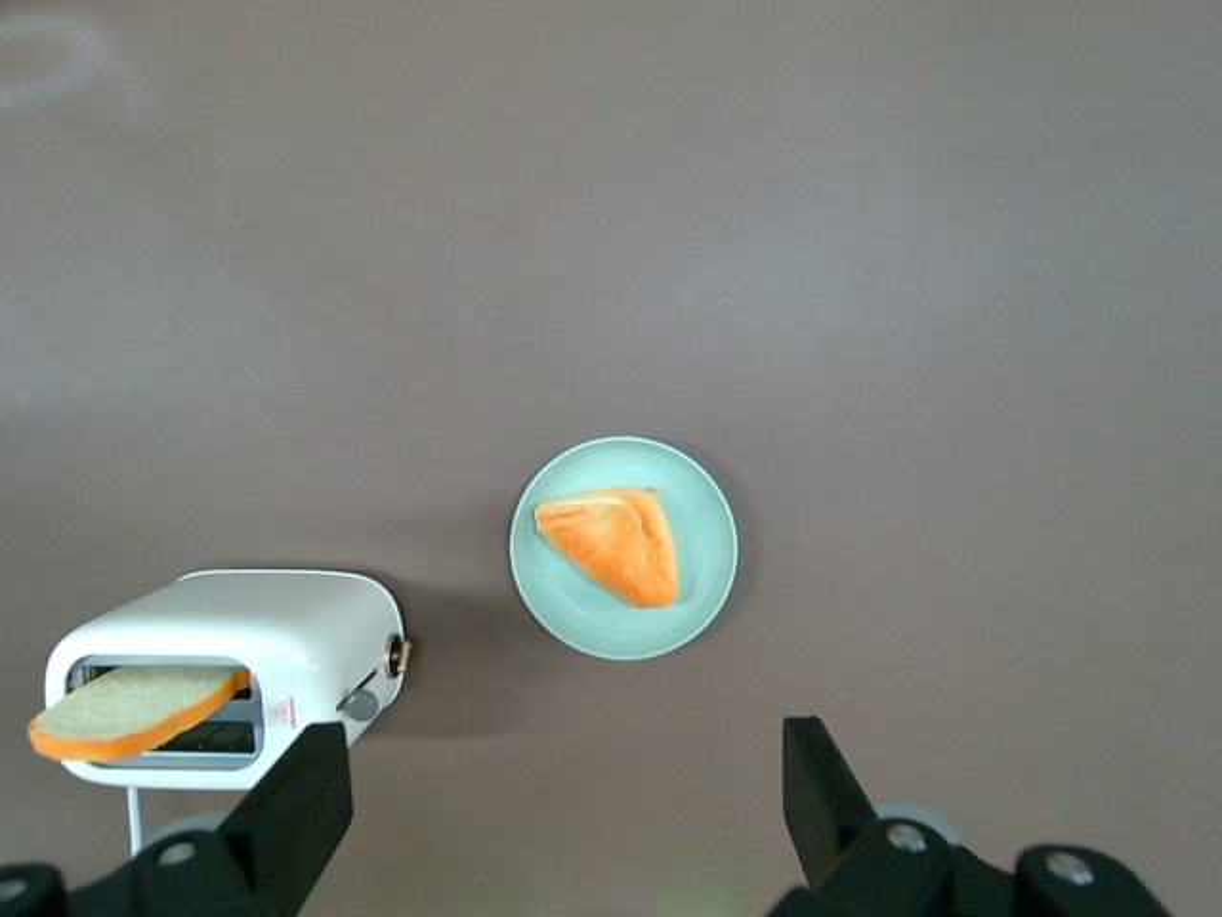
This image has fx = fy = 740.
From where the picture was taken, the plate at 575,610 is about 0.67 m away.
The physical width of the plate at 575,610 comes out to 0.20 m.
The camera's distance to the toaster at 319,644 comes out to 0.55 m.
